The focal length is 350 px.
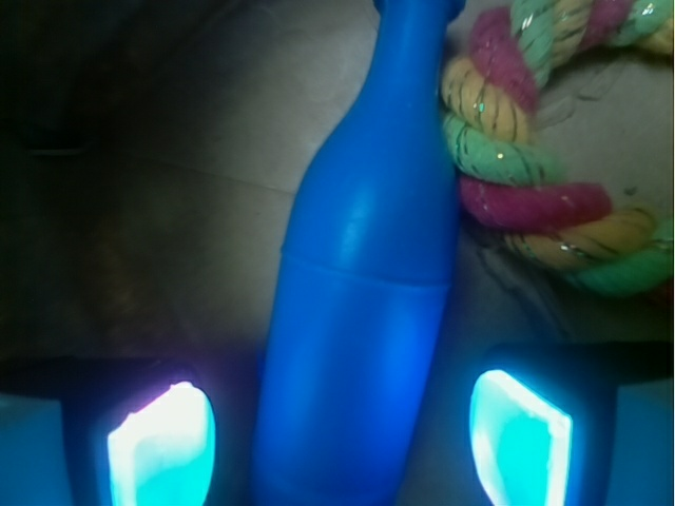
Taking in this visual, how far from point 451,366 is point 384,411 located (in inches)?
1.31

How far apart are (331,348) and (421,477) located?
0.060 meters

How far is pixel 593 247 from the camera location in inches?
2.33

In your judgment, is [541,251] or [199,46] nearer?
[541,251]

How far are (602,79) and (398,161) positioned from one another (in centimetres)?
5.9

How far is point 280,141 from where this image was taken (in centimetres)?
9.6

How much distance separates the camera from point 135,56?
0.092 m

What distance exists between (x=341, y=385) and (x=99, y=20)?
10.6 cm

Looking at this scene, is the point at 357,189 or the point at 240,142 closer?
the point at 357,189

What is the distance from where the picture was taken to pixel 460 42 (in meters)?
0.079

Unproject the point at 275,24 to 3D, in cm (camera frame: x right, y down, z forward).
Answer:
(-1.2, -6.1, 8.9)

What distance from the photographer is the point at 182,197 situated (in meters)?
0.103

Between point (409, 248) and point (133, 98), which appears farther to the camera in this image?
point (133, 98)

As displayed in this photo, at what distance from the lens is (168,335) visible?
0.105 m

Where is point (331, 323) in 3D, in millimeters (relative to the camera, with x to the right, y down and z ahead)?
(2, 12, 65)

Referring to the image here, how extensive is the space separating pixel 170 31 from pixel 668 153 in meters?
0.128

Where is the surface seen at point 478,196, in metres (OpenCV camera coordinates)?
(0.031, -0.012, 0.067)

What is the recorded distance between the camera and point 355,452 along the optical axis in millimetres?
66

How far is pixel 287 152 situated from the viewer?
0.096 meters

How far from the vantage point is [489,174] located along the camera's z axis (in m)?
0.065

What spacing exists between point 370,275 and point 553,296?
5.0 centimetres
